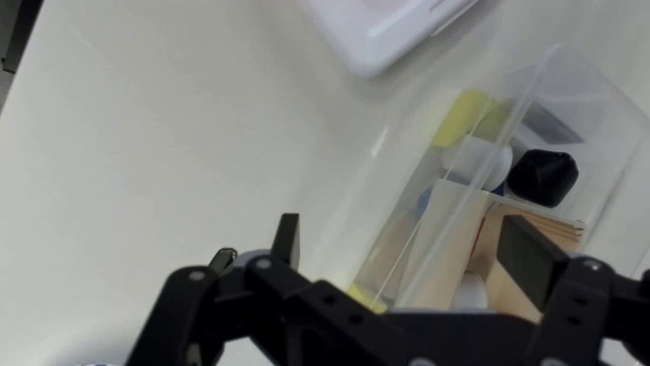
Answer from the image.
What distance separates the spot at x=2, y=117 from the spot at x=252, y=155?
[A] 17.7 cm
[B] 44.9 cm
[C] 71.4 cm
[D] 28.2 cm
[A]
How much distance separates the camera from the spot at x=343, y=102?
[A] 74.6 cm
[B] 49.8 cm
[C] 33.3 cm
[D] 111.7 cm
[C]
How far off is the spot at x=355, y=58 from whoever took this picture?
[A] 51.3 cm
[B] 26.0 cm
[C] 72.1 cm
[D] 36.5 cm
[B]
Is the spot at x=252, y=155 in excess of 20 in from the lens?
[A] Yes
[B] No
[B]
